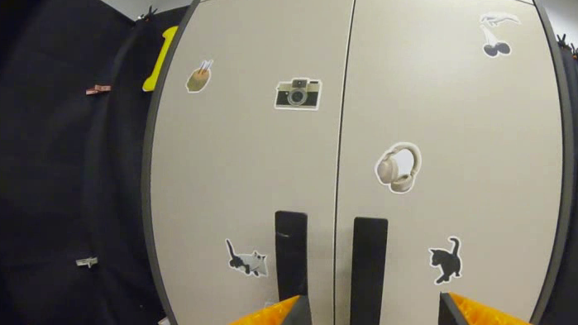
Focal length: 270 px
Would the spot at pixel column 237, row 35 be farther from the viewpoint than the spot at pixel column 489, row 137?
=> yes
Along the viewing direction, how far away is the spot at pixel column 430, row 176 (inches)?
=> 8.7 in
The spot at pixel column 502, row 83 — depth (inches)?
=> 7.9 in
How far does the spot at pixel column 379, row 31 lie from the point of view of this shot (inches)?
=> 9.7 in
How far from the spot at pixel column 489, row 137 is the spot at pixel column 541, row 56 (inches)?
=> 6.0 in
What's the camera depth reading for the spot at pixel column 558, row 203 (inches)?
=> 6.6 in
